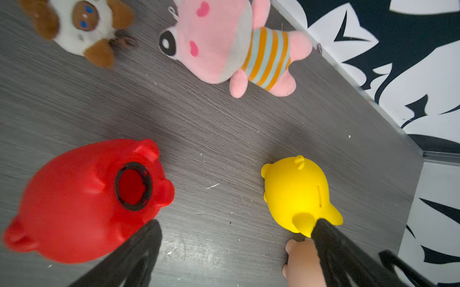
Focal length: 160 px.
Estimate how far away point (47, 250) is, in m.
0.118
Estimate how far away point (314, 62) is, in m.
0.359
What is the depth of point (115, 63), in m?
0.219
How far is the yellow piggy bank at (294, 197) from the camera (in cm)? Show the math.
Physical size ≈ 9.8 cm
Opposite edges: (269, 208), (327, 184)
Size in pixels = √((327 - 269)² + (208 - 184)²) = 63 px
Distance = focal length × physical size / size in pixels = 160 × 9.8 / 63 = 24.9 cm
